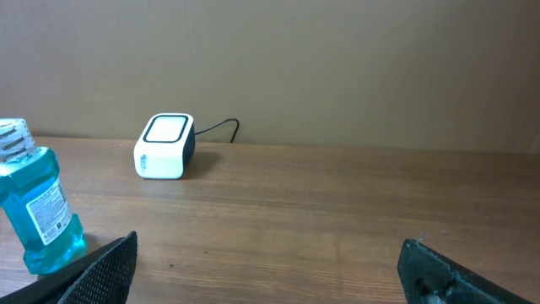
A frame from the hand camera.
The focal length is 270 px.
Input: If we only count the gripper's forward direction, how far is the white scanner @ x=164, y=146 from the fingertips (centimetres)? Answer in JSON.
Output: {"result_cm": 37.0}
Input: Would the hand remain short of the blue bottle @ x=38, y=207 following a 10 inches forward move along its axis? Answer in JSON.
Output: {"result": false}
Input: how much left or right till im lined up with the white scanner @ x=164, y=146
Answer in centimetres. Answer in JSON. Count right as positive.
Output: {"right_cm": -18.4}
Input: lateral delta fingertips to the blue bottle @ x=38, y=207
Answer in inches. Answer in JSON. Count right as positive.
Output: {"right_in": -9.4}
